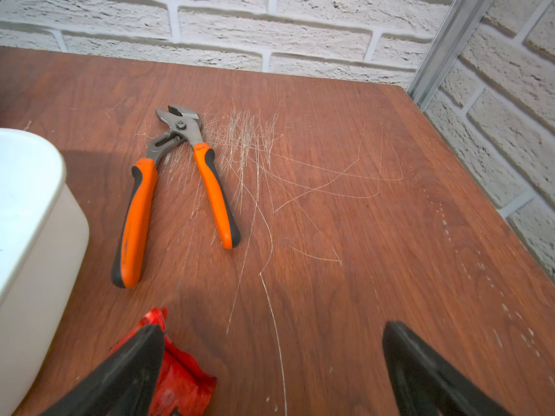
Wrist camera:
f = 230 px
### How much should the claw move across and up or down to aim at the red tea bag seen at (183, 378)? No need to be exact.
Left by 47 mm; down by 39 mm.

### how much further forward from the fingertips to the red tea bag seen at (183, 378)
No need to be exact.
6 mm.

